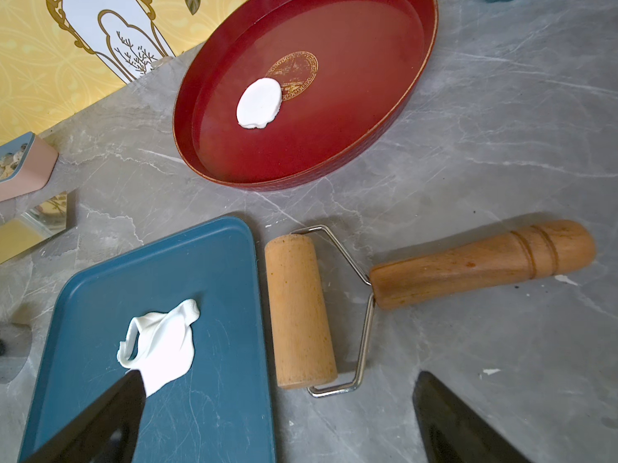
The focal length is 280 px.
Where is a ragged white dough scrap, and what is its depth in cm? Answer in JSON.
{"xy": [164, 346], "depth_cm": 24.8}
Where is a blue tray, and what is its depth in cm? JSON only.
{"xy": [212, 406], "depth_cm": 22.1}
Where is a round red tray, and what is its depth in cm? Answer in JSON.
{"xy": [341, 117], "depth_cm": 27.7}
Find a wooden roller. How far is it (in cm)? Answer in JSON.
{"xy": [297, 312], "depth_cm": 18.7}
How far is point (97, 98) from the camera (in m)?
0.578
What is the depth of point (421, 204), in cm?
21.7
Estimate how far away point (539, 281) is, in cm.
17.1
